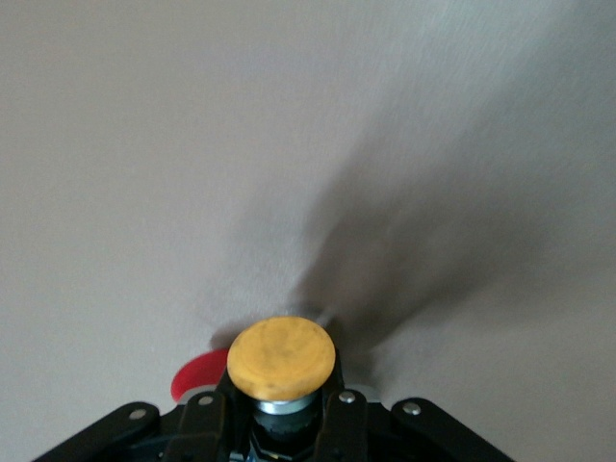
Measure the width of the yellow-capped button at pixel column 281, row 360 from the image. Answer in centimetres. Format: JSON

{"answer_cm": 3.6}

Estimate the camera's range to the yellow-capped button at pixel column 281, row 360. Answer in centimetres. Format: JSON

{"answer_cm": 12.3}

